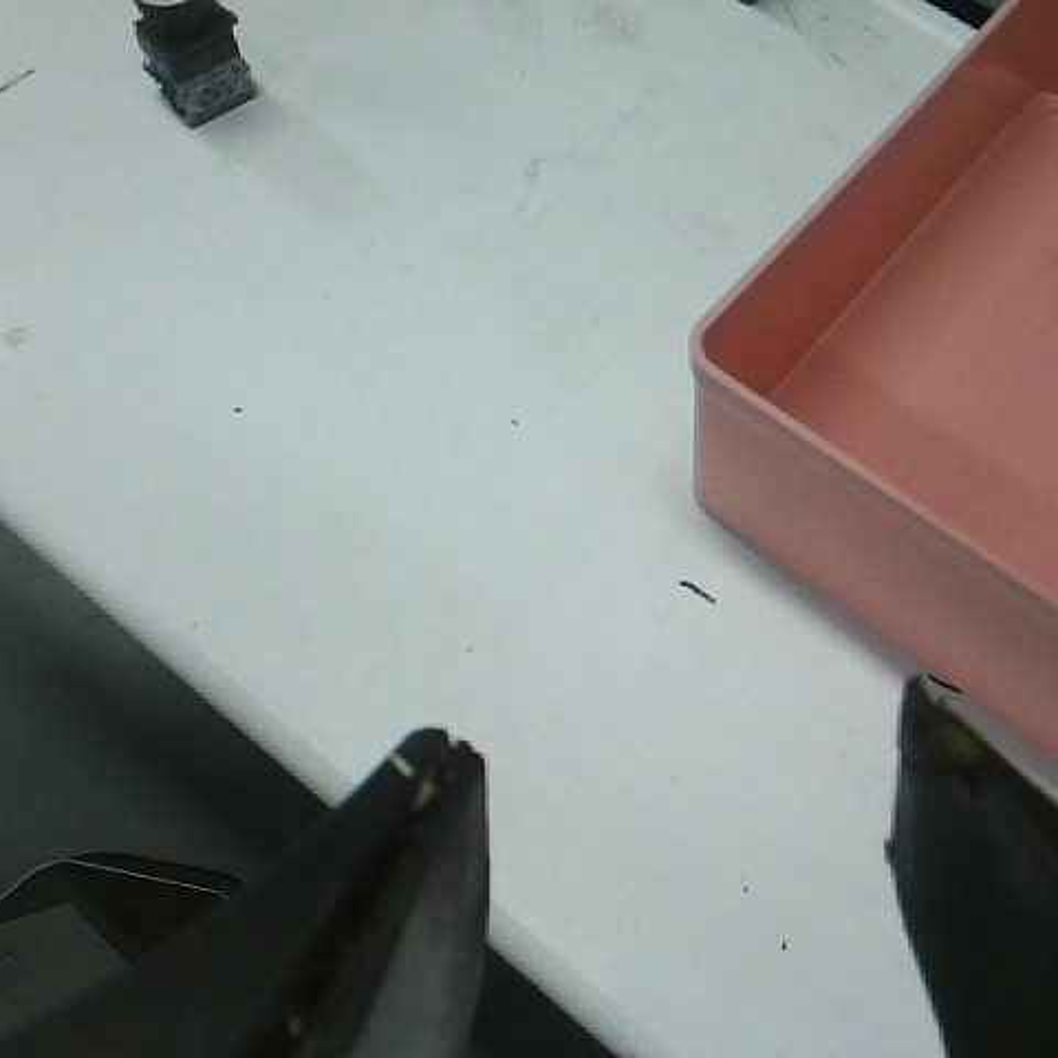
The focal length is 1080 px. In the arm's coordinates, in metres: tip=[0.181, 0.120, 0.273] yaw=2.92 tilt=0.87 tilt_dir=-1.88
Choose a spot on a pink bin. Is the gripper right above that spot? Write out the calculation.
Pink bin: at (1039, 395)
Going straight down, the gripper lands at: (609, 1007)
Gap right in the image: about 0.177 m
Gap up in the image: about 0.230 m
Image right, in the arm's axes = (cos(yaw), sin(yaw)) = (cos(2.92), sin(2.92)) = (-0.976, 0.220)
Image up, in the arm's axes = (-sin(yaw), cos(yaw)) = (-0.220, -0.976)
Move = gap right * image right + gap up * image up = 0.177 * (-0.976, 0.220) + 0.230 * (-0.220, -0.976) = (-0.223, -0.186) m
Target = tip + move = (0.181, 0.120) + (-0.223, -0.186) = (-0.042, -0.066) m
Distance to move = sqrt((-0.223)^2 + (-0.186)^2) = 0.290 m
Lined up (within 0.02 m)? 0.290 >= 0.02, so no
